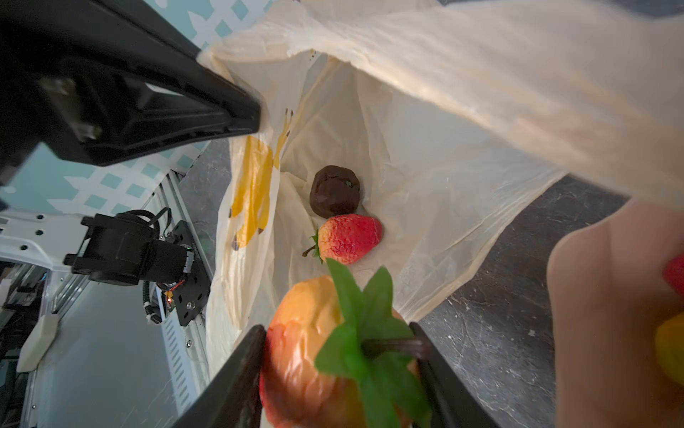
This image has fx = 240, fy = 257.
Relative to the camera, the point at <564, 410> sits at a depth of 13cm.
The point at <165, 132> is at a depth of 12cm.
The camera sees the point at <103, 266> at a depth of 31cm.
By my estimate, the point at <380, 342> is 8cm from the camera.
